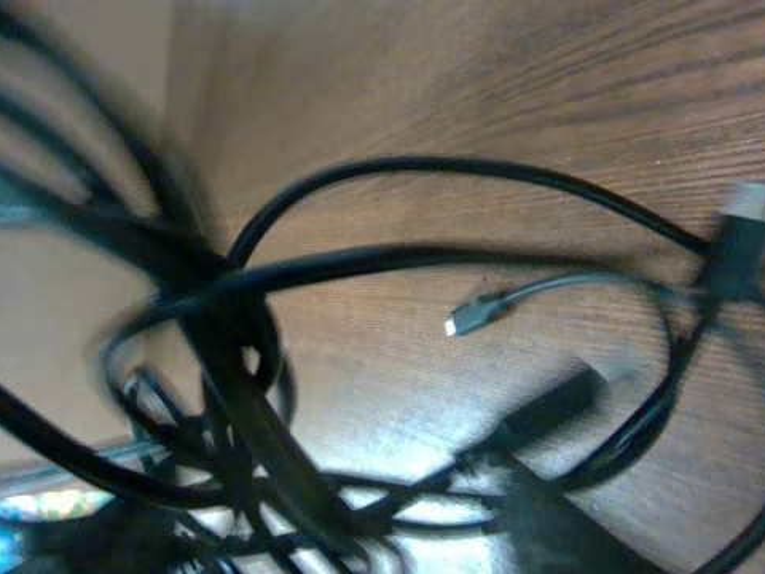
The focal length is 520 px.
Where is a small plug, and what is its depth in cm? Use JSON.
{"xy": [727, 278], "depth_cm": 14.8}
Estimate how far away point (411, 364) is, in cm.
26.6
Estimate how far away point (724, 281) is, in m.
0.149
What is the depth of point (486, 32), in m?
0.237
